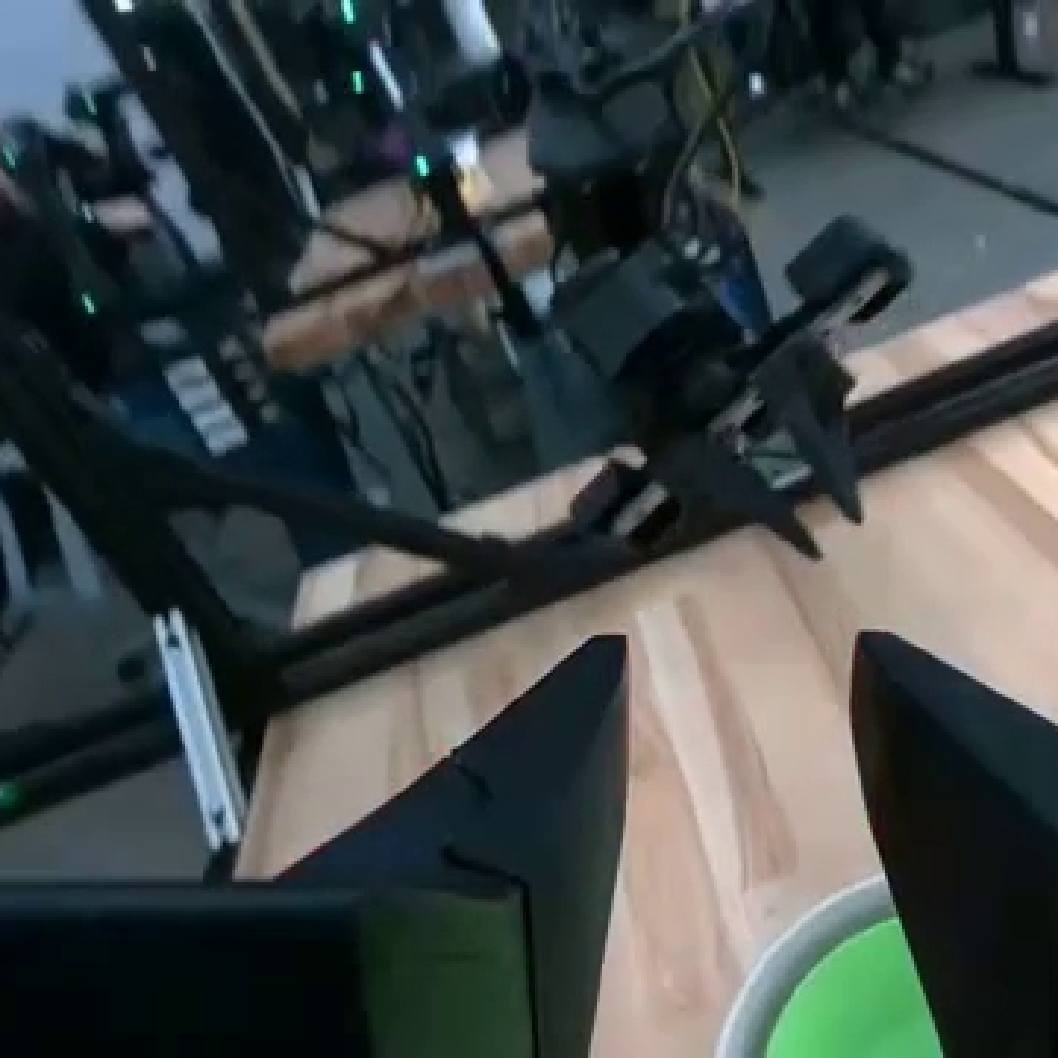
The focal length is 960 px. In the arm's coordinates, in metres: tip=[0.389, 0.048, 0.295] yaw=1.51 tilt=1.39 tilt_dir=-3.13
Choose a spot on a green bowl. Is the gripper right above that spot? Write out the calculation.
Green bowl: pixel (847, 988)
Going straight down, the gripper lands: below the image
Gap right in the image ~ -0.043 m
Gap up in the image ~ 0.126 m
Image right, in the arm's axes = (cos(yaw), sin(yaw)) = (cos(1.51), sin(1.51)) = (0.061, 0.998)
Image up, in the arm's axes = (-sin(yaw), cos(yaw)) = (-0.998, 0.061)
Move = gap right * image right + gap up * image up = -0.043 * (0.061, 0.998) + 0.126 * (-0.998, 0.061) = (-0.128, -0.035) m
Target = tip + move = (0.389, 0.048) + (-0.128, -0.035) = (0.261, 0.013) m
Length of the move = sqrt((-0.128)**2 + (-0.035)**2) = 0.133 m
Lined up (within 0.02 m)? 0.133 >= 0.02, so no
